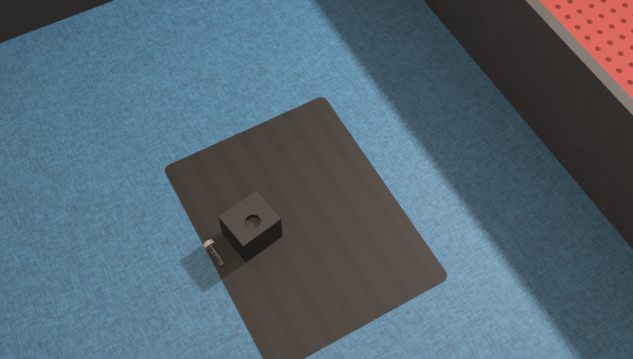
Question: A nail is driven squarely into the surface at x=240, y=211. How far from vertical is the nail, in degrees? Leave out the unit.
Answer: 0

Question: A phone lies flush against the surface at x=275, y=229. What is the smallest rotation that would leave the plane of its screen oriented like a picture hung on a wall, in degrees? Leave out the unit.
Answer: 0

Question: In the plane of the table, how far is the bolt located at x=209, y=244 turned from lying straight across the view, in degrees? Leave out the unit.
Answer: 57

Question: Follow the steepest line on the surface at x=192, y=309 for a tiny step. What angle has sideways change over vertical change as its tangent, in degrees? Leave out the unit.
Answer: 90

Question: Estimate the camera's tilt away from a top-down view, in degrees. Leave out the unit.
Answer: 30

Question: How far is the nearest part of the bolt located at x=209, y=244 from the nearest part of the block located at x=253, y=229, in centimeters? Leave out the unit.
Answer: 2.0

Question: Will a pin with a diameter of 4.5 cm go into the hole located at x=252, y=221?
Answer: No

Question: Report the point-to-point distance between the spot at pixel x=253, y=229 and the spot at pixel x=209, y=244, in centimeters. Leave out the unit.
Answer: 8.9

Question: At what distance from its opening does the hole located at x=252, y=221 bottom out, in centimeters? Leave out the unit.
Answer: 1.0

